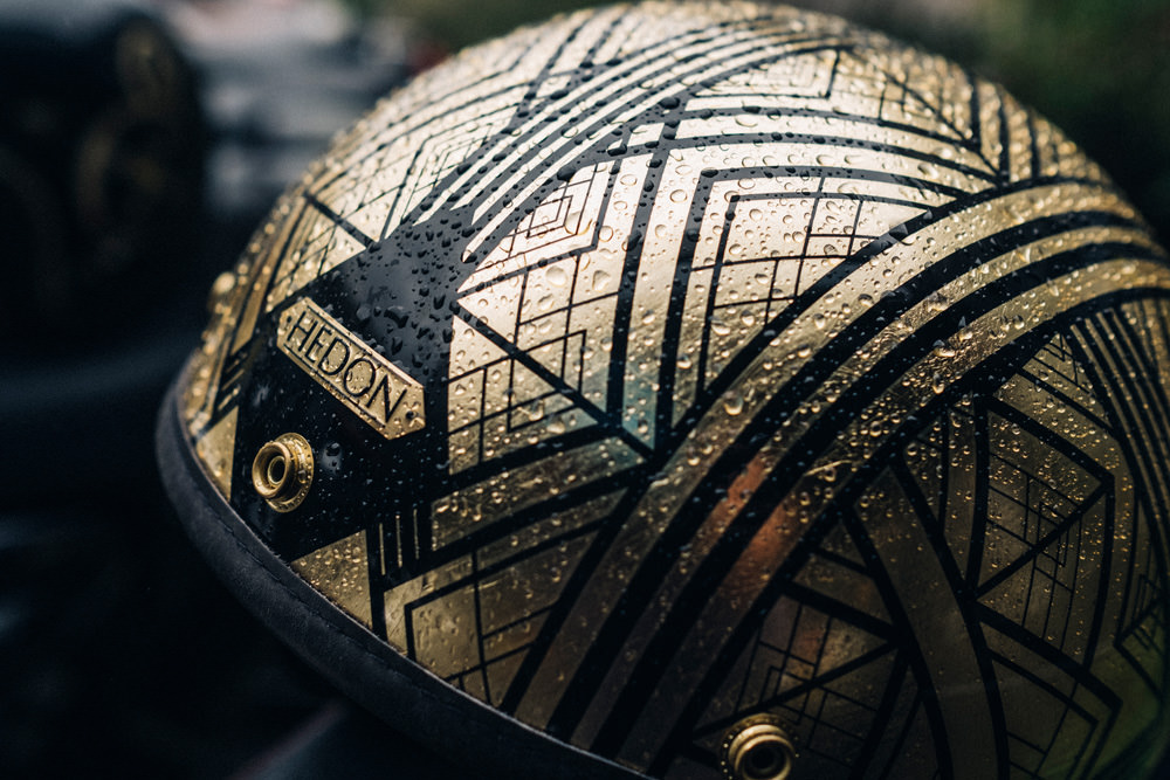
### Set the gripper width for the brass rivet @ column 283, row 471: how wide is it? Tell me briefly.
About 0.014 metres, judging by the image.

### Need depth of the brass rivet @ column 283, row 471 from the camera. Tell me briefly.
Maybe 0.214 metres.

